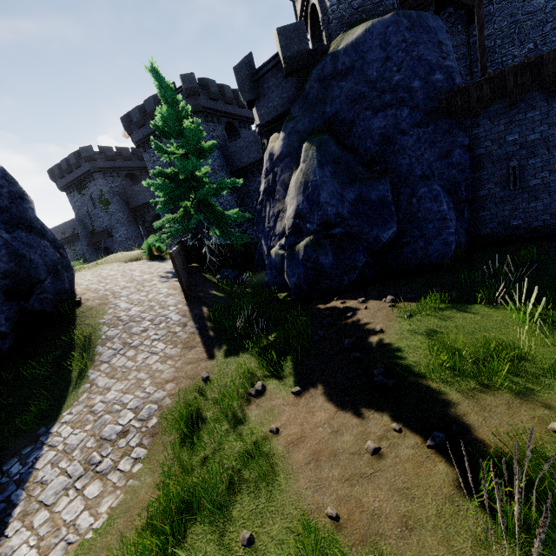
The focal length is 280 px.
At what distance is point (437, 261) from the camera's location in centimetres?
995

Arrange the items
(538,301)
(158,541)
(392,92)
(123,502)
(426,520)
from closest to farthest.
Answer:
(426,520)
(158,541)
(123,502)
(538,301)
(392,92)

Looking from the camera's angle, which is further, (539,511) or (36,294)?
(36,294)

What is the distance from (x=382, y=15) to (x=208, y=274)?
15552 mm

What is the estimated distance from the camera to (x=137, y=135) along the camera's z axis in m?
31.7

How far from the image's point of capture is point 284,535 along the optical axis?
10.9ft

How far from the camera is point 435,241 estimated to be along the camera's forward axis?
10016mm

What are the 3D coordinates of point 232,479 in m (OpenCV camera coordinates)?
(-0.69, 3.05, 4.22)

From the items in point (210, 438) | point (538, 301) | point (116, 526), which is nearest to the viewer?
point (116, 526)

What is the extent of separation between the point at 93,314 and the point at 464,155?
14.9 meters

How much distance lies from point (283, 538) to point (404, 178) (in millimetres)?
10918

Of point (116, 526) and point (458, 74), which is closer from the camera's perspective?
point (116, 526)

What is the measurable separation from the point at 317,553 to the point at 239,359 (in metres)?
4.80

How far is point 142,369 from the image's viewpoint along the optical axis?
7.39 metres

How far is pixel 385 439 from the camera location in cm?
419

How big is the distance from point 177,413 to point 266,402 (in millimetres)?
1896

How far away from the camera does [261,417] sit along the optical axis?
5.32 metres

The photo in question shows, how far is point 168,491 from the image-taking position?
12.5ft

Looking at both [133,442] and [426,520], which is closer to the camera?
[426,520]

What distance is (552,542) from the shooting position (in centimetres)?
257

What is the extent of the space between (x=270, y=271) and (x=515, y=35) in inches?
650

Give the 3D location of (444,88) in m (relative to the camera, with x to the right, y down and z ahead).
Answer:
(6.21, -7.09, 10.38)

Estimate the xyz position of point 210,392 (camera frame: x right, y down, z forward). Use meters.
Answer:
(-1.53, 2.60, 6.32)
